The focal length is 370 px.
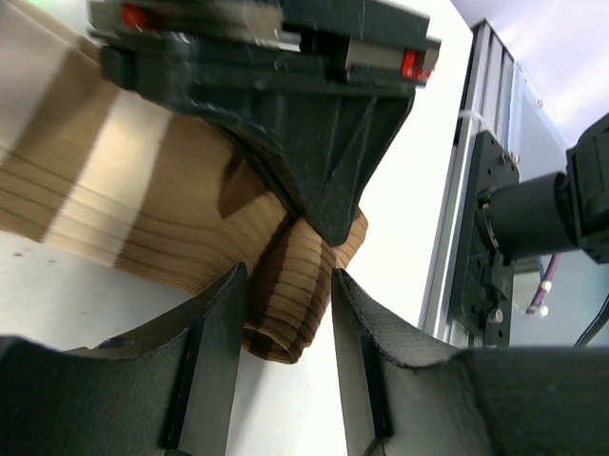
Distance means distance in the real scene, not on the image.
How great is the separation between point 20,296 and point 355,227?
15.2 cm

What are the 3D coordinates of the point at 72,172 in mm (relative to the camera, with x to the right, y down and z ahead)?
(-86, -22, 137)

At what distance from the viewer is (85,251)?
136mm

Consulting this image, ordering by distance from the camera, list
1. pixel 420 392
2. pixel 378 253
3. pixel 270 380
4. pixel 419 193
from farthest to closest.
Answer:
pixel 419 193 > pixel 378 253 > pixel 270 380 > pixel 420 392

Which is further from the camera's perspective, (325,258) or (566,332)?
(566,332)

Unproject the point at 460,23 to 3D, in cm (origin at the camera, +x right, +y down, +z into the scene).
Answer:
(17.5, -23.1, 41.0)

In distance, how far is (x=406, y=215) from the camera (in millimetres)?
265

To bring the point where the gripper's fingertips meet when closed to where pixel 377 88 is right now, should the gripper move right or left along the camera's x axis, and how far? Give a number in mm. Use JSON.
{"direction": "right", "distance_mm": 31}

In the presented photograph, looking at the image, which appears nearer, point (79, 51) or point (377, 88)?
point (377, 88)

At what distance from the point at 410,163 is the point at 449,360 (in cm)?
26.2

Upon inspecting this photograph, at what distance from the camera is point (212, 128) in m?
0.171

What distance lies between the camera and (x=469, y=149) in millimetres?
341

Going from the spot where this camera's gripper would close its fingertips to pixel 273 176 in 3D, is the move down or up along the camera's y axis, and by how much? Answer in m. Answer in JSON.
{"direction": "up", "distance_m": 0.041}

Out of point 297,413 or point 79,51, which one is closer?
point 79,51

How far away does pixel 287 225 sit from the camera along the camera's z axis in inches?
6.96

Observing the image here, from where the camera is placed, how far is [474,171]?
1.074 ft

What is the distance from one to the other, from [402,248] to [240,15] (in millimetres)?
206

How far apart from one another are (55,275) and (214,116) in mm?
88

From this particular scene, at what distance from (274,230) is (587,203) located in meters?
0.207

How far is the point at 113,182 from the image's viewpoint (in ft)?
0.479

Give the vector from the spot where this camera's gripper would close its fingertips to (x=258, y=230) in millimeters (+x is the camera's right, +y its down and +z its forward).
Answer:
(-14, -18, 17)

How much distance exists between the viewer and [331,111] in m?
0.131

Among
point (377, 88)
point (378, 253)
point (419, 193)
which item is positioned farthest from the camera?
point (419, 193)

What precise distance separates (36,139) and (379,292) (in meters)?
0.187

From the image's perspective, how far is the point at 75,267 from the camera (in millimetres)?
135

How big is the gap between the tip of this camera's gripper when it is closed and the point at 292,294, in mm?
10

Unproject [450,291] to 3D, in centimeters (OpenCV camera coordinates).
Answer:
(10.8, 4.5, 27.1)
